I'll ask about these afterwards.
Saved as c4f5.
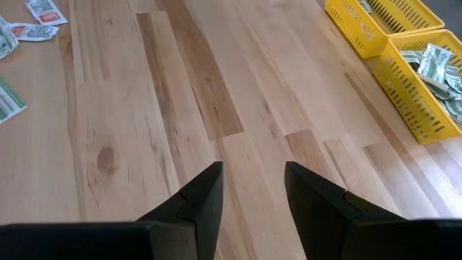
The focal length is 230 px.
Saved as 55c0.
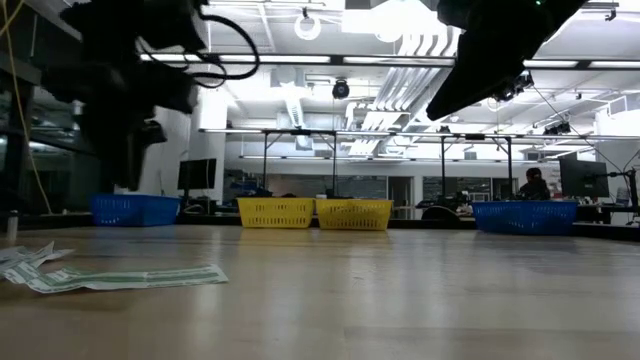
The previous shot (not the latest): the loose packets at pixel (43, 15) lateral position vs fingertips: left: 280 mm
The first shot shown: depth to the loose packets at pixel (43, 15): 322 mm
